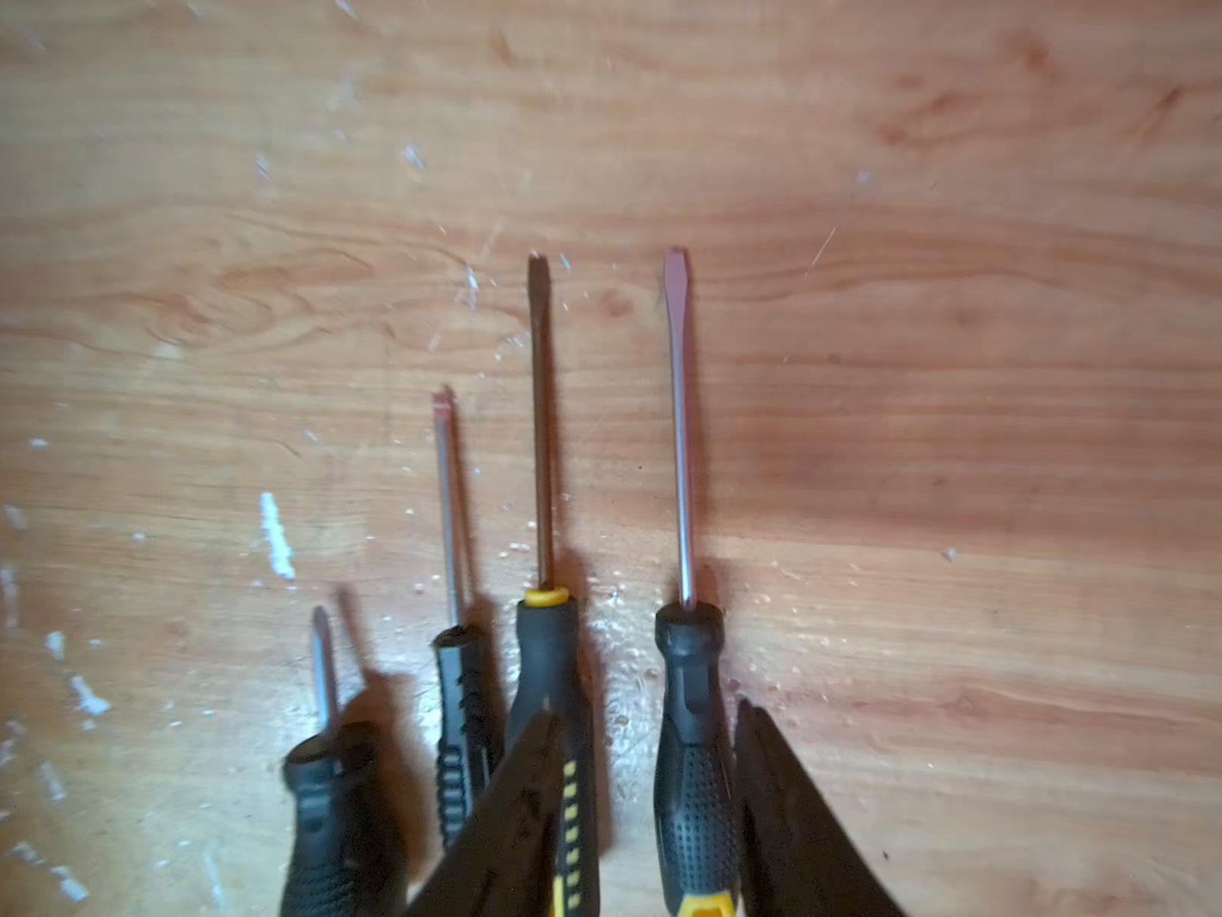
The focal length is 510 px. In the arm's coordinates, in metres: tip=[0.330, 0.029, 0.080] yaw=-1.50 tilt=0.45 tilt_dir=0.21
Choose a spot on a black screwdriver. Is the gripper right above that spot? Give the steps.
Black screwdriver: pixel (690, 777)
Going straight down, the gripper lands at: (663, 638)
Gap right in the image: about 0.009 m
Gap up in the image: about -0.034 m
Image right, in the arm's axes = (cos(yaw), sin(yaw)) = (cos(-1.50), sin(-1.50)) = (0.071, -0.997)
Image up, in the arm's axes = (-sin(yaw), cos(yaw)) = (0.997, 0.071)
Move = gap right * image right + gap up * image up = 0.009 * (0.071, -0.997) + (-0.034) * (0.997, 0.071) = (-0.033, -0.011) m
New position = tip + move = (0.330, 0.029) + (-0.033, -0.011) = (0.297, 0.018) m
Distance to move = sqrt((-0.033)^2 + (-0.011)^2) = 0.035 m
Lined up (within 0.02 m)? 0.035 >= 0.02, so no
